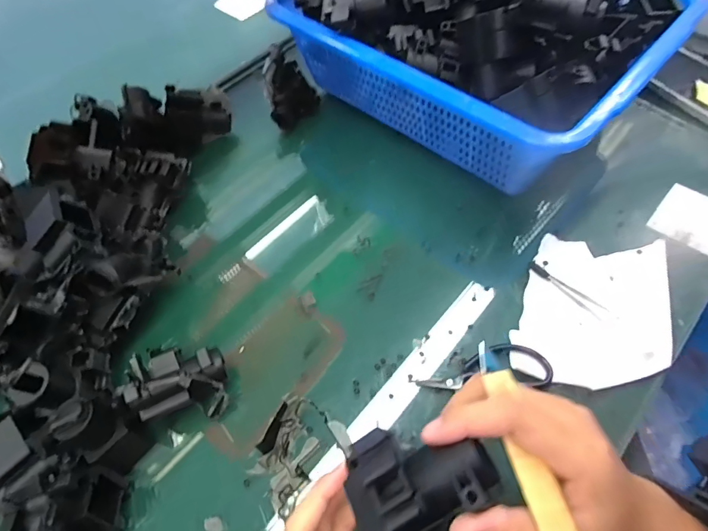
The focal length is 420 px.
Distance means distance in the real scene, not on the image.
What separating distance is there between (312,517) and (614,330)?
305 millimetres

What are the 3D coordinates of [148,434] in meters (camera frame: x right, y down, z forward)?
(-0.170, 0.140, 0.352)

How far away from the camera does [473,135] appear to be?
41.5 centimetres

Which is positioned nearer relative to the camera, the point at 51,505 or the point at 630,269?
the point at 51,505

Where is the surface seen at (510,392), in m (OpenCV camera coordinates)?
(0.074, 0.061, 0.202)

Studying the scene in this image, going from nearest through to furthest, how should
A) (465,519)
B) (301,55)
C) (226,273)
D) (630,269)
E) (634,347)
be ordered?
(465,519) < (634,347) < (630,269) < (301,55) < (226,273)

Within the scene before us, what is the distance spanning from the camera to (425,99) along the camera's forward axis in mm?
419

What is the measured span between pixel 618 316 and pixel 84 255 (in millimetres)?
455

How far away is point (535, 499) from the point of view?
188 millimetres

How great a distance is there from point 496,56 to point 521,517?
0.357 metres

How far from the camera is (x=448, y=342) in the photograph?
0.951 m

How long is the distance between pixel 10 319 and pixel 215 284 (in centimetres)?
47.5

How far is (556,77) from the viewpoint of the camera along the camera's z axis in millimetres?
361

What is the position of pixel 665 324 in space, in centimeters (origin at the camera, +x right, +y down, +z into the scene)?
(27.4, 5.1, 37.3)

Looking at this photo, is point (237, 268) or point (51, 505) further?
point (237, 268)

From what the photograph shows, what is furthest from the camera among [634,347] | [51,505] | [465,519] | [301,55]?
[301,55]

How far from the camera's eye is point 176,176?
470 mm

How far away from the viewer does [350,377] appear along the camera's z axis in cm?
37.1

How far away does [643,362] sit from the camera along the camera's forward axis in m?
0.354

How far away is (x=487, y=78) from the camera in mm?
396

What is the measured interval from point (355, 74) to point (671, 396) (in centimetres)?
78.8

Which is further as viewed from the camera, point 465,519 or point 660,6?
point 660,6

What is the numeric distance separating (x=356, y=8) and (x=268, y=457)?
420 mm
